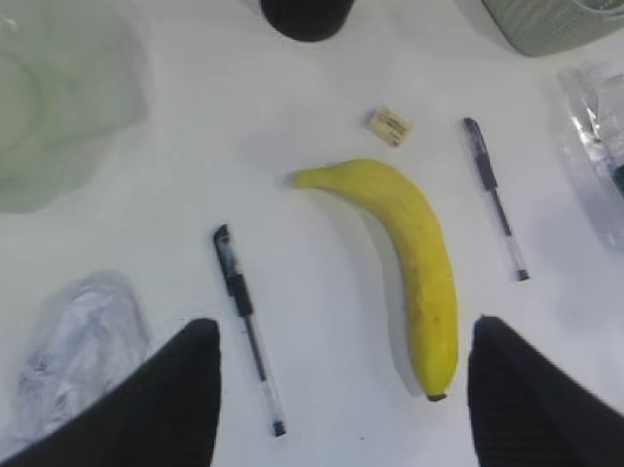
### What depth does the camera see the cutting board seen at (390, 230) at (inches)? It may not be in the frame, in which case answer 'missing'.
missing

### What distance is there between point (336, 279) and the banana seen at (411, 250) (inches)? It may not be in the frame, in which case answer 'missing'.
2.5 inches

